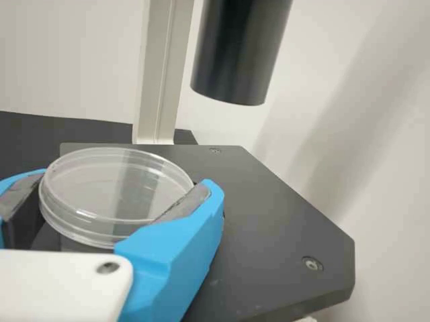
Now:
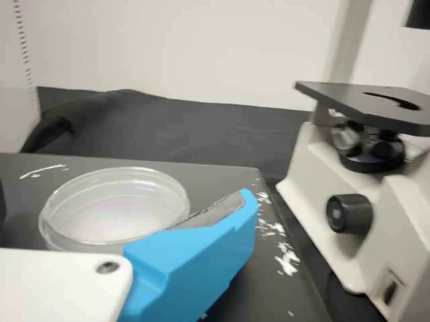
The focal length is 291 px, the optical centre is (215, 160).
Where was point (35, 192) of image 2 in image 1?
out of view
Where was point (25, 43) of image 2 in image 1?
out of view
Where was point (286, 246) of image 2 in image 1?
moved
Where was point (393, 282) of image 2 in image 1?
out of view
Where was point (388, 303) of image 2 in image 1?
out of view
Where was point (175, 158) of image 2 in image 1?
out of view
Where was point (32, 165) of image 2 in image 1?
out of view
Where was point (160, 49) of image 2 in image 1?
out of view
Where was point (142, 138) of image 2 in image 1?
out of view
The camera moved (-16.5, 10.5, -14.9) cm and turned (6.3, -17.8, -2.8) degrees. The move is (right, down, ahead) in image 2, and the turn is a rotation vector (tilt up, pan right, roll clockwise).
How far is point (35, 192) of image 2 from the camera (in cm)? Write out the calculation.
Match in image 1: out of view, so can't triangulate
Depth ≈ 22.1 cm
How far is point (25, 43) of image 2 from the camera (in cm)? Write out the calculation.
Match in image 1: out of view, so can't triangulate
Depth ≈ 52.7 cm
